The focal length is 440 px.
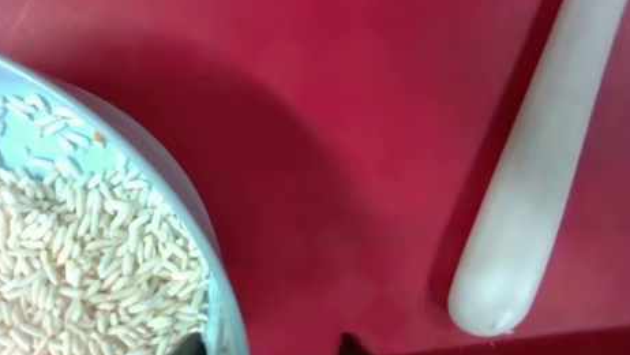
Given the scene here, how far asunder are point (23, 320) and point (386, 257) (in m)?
0.09

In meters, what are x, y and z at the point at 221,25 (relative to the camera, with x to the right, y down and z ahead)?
(-0.021, -0.035, 0.101)

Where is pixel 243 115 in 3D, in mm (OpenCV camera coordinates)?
(-17, -15, 106)

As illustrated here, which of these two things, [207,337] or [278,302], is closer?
[207,337]

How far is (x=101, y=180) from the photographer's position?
0.326ft

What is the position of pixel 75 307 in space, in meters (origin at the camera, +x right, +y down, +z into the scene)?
(-0.059, 0.032, 0.102)

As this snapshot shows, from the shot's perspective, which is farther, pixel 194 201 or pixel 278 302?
pixel 278 302

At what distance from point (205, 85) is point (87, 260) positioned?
51 millimetres

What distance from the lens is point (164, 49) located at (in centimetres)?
10.1

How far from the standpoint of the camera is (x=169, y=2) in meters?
0.10

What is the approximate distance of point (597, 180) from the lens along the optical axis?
119 millimetres

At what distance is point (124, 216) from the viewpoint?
0.10 metres

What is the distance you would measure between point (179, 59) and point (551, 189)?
3.73 inches

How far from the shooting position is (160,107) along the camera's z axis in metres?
0.10

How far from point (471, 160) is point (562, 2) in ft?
0.13

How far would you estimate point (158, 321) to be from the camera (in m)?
0.10

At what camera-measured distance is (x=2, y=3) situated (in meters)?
0.10

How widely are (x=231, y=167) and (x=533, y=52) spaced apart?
76 millimetres

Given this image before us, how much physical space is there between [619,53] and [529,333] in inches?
3.00

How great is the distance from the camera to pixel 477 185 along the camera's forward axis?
0.381 ft
